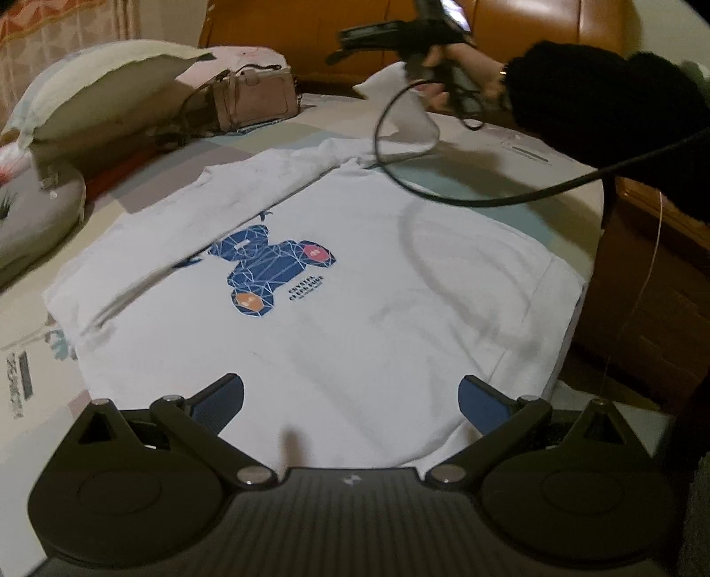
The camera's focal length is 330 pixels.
how far past the spot at x=473, y=262 is the spot at x=523, y=167, depth-wise
Answer:
Approx. 17.5 cm.
How far away does the spot at x=88, y=312 sit from the point where this was shot?
Answer:
Approx. 25.0 cm.
Farther one, the spot at x=540, y=317 or the spot at x=279, y=146?
Answer:
The spot at x=279, y=146.
Camera distance of the spot at x=594, y=294?
Answer:
Approx. 57.0 cm.
Range to the spot at x=167, y=77?
Answer:
Approx. 50.1 cm.
how far is it the spot at x=88, y=312 to the spot at x=473, y=262
Answer:
Approx. 38.1 cm.
